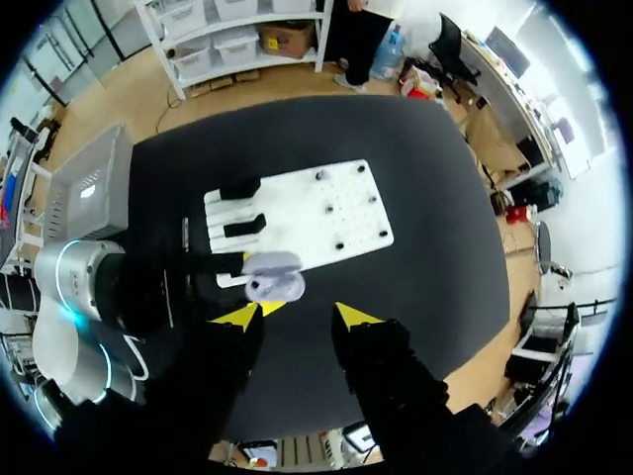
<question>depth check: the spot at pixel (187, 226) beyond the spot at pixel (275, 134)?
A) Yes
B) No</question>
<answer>B</answer>
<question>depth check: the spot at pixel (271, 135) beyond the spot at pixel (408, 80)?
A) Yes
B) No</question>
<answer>B</answer>
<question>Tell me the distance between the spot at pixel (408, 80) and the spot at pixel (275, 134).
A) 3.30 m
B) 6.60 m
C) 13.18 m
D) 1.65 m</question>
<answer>D</answer>
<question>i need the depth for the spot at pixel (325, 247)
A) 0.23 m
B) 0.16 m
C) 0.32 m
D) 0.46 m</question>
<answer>C</answer>
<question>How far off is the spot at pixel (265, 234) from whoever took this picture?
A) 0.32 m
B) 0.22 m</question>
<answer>A</answer>
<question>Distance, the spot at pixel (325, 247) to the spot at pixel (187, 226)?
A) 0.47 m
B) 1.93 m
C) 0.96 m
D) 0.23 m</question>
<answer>D</answer>
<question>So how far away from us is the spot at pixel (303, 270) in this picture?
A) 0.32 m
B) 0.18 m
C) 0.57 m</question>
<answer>A</answer>
